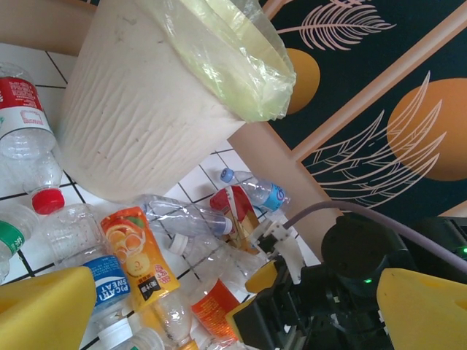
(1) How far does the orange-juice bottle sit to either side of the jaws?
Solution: 8.5 cm left
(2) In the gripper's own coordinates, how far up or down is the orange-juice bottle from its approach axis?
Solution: 21.8 cm down
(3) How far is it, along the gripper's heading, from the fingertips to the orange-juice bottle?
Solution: ~16.9 cm
